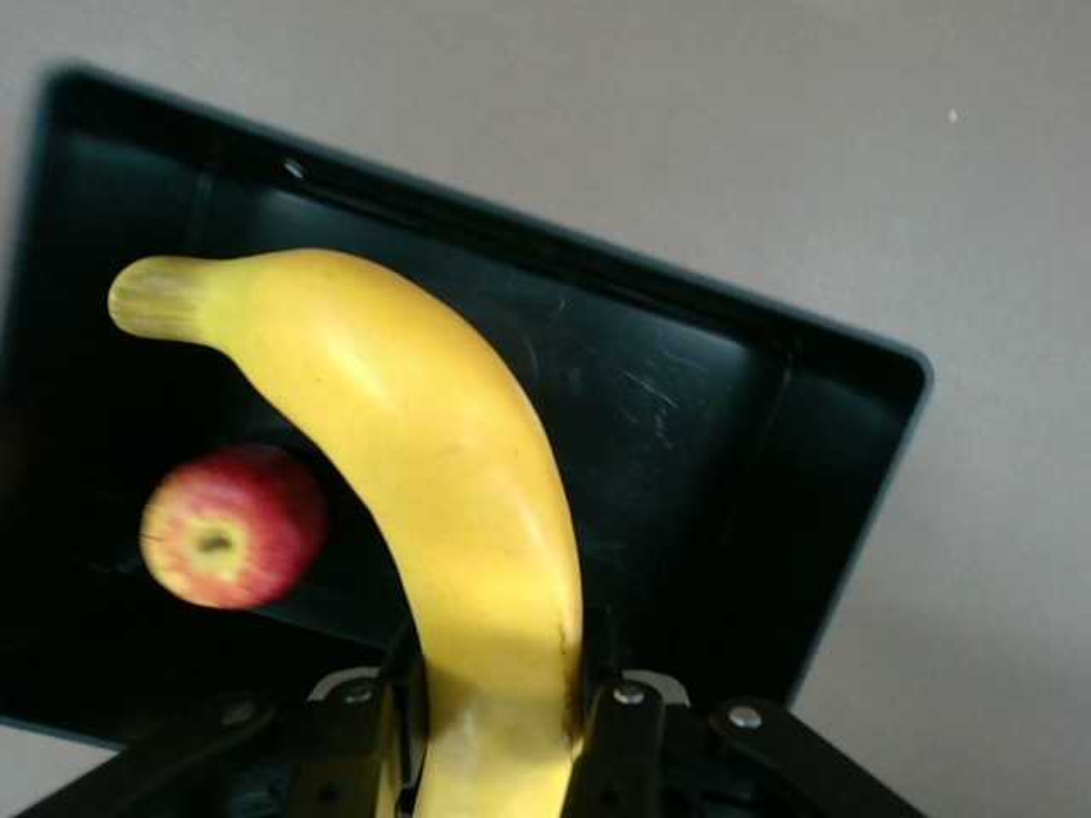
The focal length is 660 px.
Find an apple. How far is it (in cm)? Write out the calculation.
Position in the image: (232, 524)
Edges: (206, 456), (263, 604)
Apparent size = √((263 - 206)² + (604 - 456)²) = 159 px
Actual size ≈ 6.8 cm
Depth = focal length · actual size / apparent size = 660 · 6.8 / 159 = 28.2 cm
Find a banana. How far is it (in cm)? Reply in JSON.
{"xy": [396, 387], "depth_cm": 12.2}
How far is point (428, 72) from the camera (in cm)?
30.4
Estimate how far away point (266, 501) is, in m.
0.275
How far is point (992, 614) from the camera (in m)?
0.368
